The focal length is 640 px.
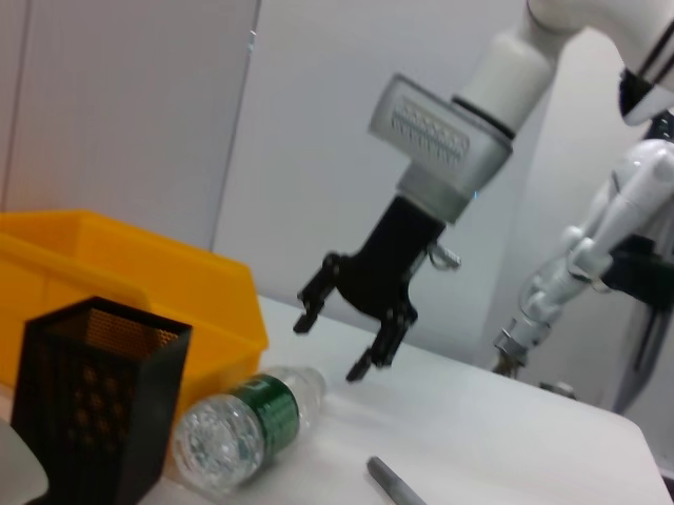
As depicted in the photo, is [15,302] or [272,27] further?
[272,27]

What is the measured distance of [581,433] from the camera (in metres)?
0.695

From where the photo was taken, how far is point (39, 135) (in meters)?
0.556

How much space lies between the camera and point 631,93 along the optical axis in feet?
6.480

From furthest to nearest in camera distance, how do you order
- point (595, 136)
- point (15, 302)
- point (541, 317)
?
point (595, 136)
point (541, 317)
point (15, 302)

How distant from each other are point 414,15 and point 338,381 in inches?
19.04

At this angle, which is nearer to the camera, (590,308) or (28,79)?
(28,79)

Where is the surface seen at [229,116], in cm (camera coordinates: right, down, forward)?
(-13.9, -19.1, 88.4)

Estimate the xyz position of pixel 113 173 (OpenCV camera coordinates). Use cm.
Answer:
(-22.5, -8.5, 67.0)

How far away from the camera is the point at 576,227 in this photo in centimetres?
224.3

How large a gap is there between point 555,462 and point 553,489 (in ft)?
0.190

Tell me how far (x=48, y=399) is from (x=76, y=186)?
31.7 cm

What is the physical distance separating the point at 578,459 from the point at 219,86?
60.4 cm

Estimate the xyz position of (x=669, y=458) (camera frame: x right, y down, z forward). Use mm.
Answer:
(998, 599, 1904)

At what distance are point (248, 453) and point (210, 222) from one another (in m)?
0.549

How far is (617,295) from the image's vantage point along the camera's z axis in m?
2.400

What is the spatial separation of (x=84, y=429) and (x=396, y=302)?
0.286 m

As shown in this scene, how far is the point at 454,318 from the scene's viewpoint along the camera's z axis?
0.891 m

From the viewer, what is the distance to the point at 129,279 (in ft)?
1.932

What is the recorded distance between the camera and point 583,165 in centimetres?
239.9

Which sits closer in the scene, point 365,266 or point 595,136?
point 365,266

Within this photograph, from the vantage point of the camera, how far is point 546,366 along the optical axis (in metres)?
2.501

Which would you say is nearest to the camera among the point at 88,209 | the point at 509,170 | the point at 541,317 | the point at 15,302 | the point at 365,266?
the point at 15,302
